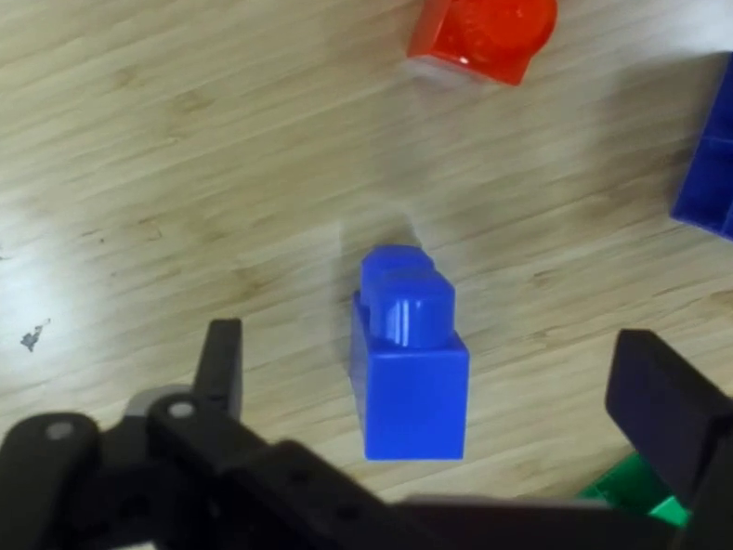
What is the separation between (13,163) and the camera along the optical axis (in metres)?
0.243

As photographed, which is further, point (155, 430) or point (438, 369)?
point (438, 369)

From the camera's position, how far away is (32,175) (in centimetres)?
24.5

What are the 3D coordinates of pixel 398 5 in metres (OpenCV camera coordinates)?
(0.011, -0.095, 0.240)

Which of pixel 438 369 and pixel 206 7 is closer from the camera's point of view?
pixel 438 369

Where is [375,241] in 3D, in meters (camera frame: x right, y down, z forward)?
(0.003, -0.013, 0.267)

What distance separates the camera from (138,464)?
10.8 centimetres

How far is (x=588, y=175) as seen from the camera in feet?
0.877

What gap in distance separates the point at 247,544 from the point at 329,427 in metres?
0.195

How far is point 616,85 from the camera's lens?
25.8 centimetres

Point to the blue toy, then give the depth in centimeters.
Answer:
(415, 392), 21.5 centimeters

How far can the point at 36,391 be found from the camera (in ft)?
0.886

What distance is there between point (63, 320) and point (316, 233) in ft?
0.351

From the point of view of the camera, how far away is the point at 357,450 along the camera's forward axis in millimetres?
291

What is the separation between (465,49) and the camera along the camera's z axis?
20.0 centimetres

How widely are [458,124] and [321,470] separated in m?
0.188

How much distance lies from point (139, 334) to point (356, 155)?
11.2cm
